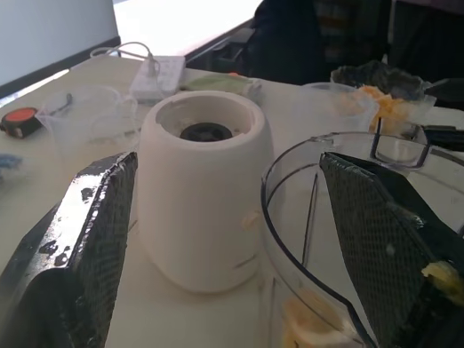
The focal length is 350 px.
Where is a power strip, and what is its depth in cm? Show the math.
Pixel: (144, 90)
Edge pixels: (133, 79), (180, 79)
Apparent size = 180 - 133 = 47 px
Real size ≈ 9.1 cm
Distance from the camera = focal length * real size / apparent size = 350 * 9.1 / 47 = 67.8 cm
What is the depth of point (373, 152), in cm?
22.0
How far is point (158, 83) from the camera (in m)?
0.664
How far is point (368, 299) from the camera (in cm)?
7.7
